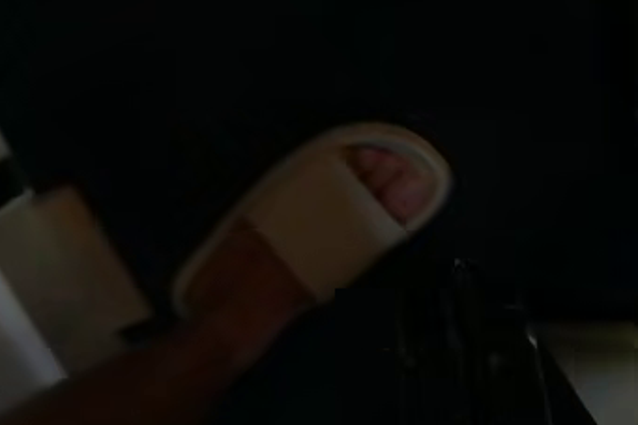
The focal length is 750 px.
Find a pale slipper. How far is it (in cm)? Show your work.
Location: (337, 208)
Edges: (266, 177), (349, 283)
Size in pixels = sqrt((349 - 266)^2 + (283 - 177)^2) = 135 px
Physical size ≈ 10.6 cm
Depth = focal length * physical size / size in pixels = 750 * 10.6 / 135 = 58.9 cm
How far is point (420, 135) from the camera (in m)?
0.591
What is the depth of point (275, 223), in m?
0.582
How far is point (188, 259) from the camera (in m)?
0.643
